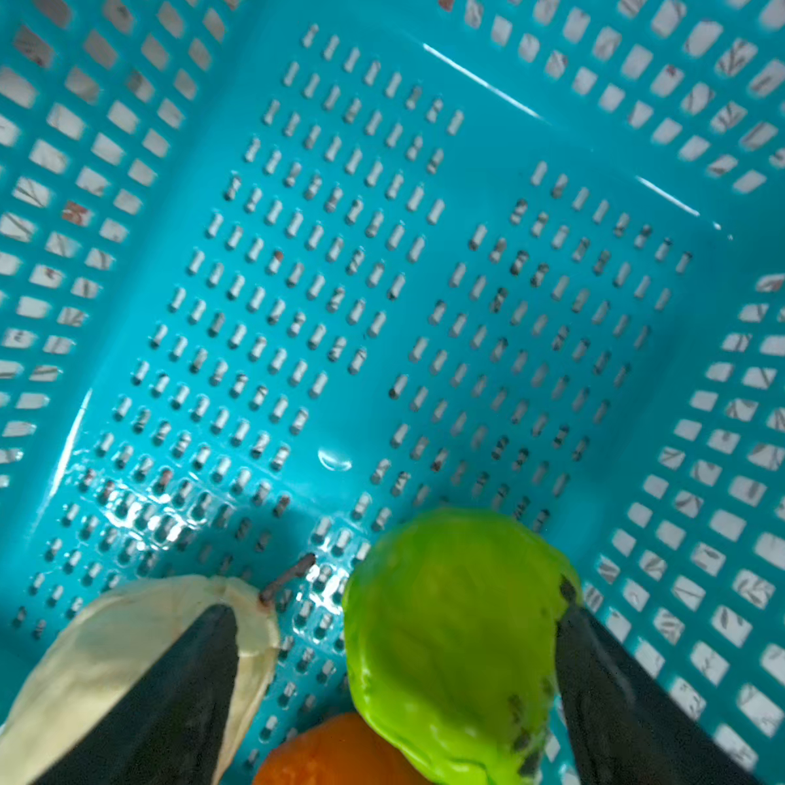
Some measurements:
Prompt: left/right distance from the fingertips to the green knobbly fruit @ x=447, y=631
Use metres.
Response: Right by 0.014 m

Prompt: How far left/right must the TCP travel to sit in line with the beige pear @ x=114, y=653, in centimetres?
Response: Left by 8.0 cm

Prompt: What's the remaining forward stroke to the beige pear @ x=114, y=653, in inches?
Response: 0.7 in

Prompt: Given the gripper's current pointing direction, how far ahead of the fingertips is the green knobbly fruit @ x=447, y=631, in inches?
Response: 0.4 in

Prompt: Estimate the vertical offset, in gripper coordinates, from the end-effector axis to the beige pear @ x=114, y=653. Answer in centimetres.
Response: Down by 3.4 cm

